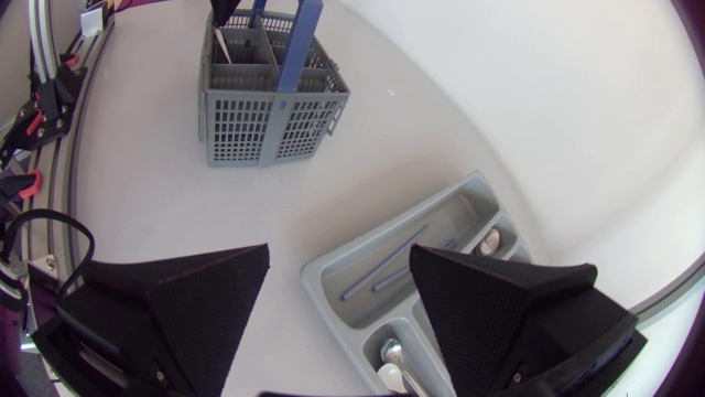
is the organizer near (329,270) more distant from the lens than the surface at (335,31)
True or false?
false
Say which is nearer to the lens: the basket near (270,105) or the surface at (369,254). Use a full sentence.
From the camera's viewpoint, the closer of the basket near (270,105) and the surface at (369,254) is the basket near (270,105).
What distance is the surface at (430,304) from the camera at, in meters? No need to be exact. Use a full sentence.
The surface at (430,304) appears at a camera distance of 0.09 meters.
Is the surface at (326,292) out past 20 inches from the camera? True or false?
false
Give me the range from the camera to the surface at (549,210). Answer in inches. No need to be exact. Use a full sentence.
The surface at (549,210) sits 21 inches from the camera.
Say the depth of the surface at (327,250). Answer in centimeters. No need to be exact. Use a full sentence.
Along the camera's viewing axis, the surface at (327,250) is 28 centimeters out.
